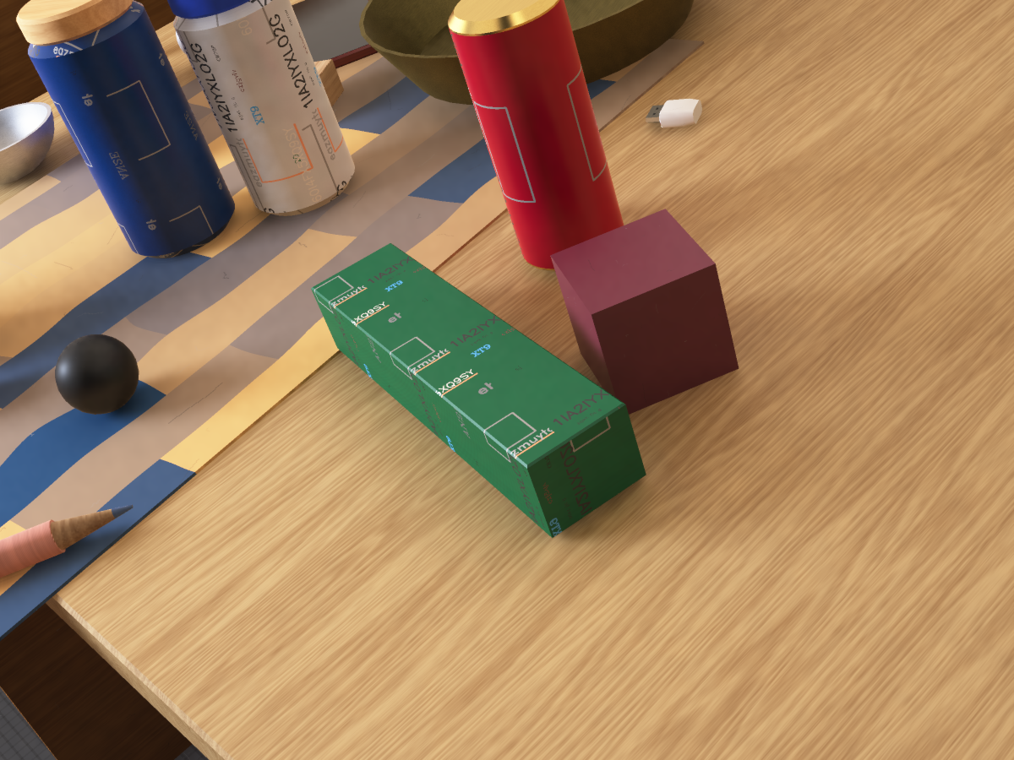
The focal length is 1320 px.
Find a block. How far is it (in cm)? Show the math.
Location: (646, 310)
Edge pixels: (615, 229), (682, 392)
Apparent span = √((682 - 615)² + (392 - 229)²) = 176 px
True span ≈ 7.5 cm
Depth = focal length · true span / apparent span = 1320 · 7.5 / 176 = 56.2 cm
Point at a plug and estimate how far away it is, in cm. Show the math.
Location: (675, 113)
Edge pixels: (646, 115), (702, 111)
Apparent span = √((702 - 646)² + (115 - 111)²) = 56 px
True span ≈ 3.1 cm
Depth = focal length · true span / apparent span = 1320 · 3.1 / 56 = 73.1 cm
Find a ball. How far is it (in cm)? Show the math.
Location: (96, 374)
Edge pixels: (55, 374), (138, 374)
Apparent span = 138 - 55 = 83 px
True span ≈ 3.9 cm
Depth = focal length · true span / apparent span = 1320 · 3.9 / 83 = 62.0 cm
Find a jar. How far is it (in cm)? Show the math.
Location: (129, 122)
Edge pixels: (75, 142), (182, 92)
Apparent span = √((182 - 75)² + (142 - 92)²) = 118 px
True span ≈ 6.5 cm
Depth = focal length · true span / apparent span = 1320 · 6.5 / 118 = 72.7 cm
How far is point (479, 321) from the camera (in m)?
0.565
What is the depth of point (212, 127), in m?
0.926
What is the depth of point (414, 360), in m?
0.555
